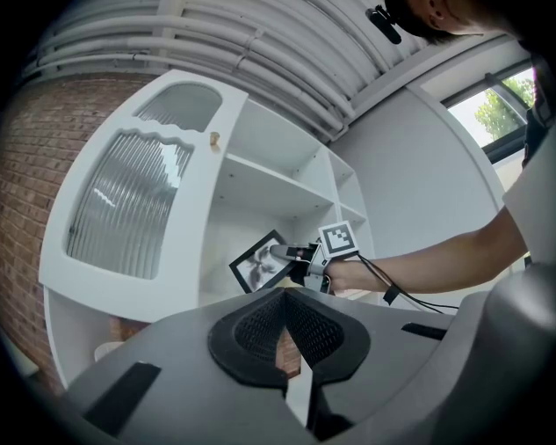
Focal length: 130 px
Where along the depth axis is the surface at 342,141, counting from the camera? Measure in centimeters.
=> 124.9 centimetres.
How much distance separates the camera from the surface at 239,221? Measure in centimeters.
=> 49.4 centimetres.
Can you measure the surface at 342,141 to the surface at 239,221? Measure in centimeters.
=> 145.0 centimetres.
Between the surface at 364,235 and the surface at 366,161, which is further from where the shot was taken?
=> The surface at 366,161.
I'm trying to figure out if the surface at 218,263 or the surface at 238,314 is closer to the camera. Which?
=> The surface at 238,314.
What's the distance from my viewpoint to the surface at 227,243? Measure in centimeters.
=> 45.0 centimetres.
